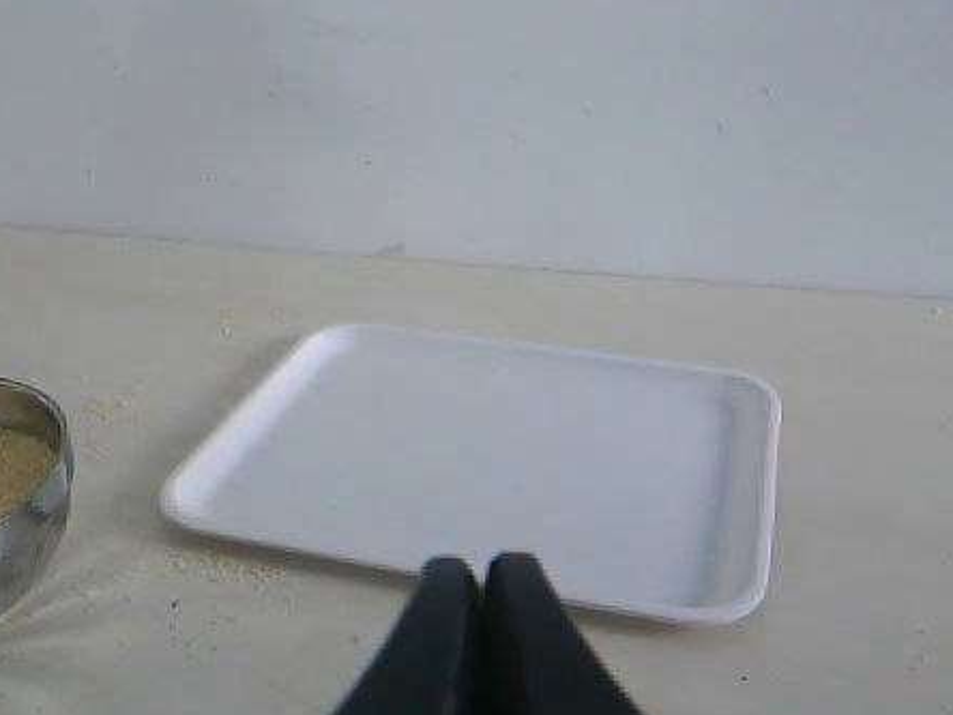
Which way is the tray @ x=389, y=447, left or right of the gripper jaws? Left
